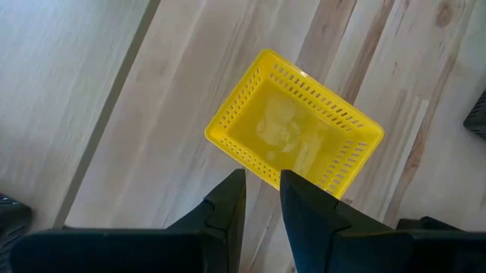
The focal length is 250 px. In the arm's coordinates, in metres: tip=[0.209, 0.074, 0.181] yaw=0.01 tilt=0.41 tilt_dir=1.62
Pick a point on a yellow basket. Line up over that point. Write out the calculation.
Yellow basket: at (285, 126)
Where the gripper would land: (257, 164)
Error right in the picture: about 0.036 m
Error up in the picture: about 0.047 m
Picture right, in the arm's axes = (cos(yaw), sin(yaw)) = (cos(0.01), sin(0.01)) = (1.000, 0.010)
Picture up, in the arm's axes = (-sin(yaw), cos(yaw)) = (-0.010, 1.000)
Move = error right * picture right + error up * picture up = 0.036 * (1.000, 0.010) + 0.047 * (-0.010, 1.000) = (0.036, 0.047) m
Goal = tip + move = (0.209, 0.074) + (0.036, 0.047) = (0.245, 0.121) m
Length of the move = sqrt(0.036^2 + 0.047^2) = 0.059 m
Lined up before moving (within 0.02 m)? 0.059 >= 0.02, so no
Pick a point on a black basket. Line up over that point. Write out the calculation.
Black basket: at (474, 122)
Where the gripper would land: (257, 164)
Error right in the picture: about 0.255 m
Error up in the picture: about 0.047 m
Picture right, in the arm's axes = (cos(yaw), sin(yaw)) = (cos(0.01), sin(0.01)) = (1.000, 0.010)
Picture up, in the arm's axes = (-sin(yaw), cos(yaw)) = (-0.010, 1.000)
Move = error right * picture right + error up * picture up = 0.255 * (1.000, 0.010) + 0.047 * (-0.010, 1.000) = (0.255, 0.050) m
Goal = tip + move = (0.209, 0.074) + (0.255, 0.050) = (0.464, 0.124) m
Length of the move = sqrt(0.255^2 + 0.050^2) = 0.260 m
Lined up before moving (within 0.02 m)? 0.260 >= 0.02, so no
